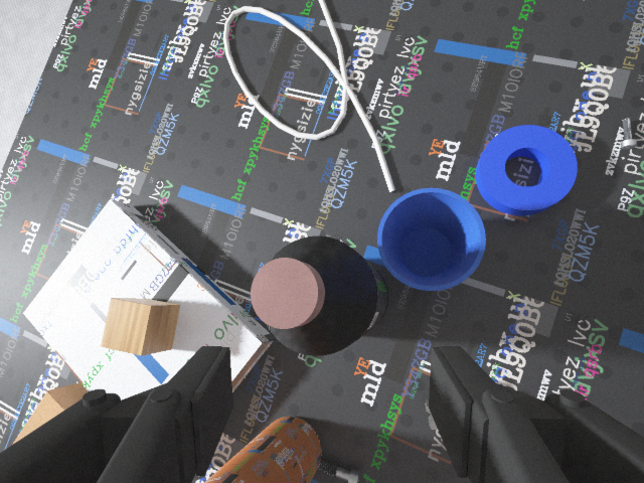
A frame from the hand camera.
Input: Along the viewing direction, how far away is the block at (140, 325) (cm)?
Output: 29.6 cm.
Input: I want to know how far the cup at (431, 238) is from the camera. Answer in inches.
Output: 12.5 in.
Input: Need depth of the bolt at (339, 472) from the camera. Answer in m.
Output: 0.303 m.
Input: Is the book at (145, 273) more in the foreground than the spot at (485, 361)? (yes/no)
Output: No.
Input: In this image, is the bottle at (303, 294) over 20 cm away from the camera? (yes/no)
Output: No.
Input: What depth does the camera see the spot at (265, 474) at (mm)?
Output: 226 mm.
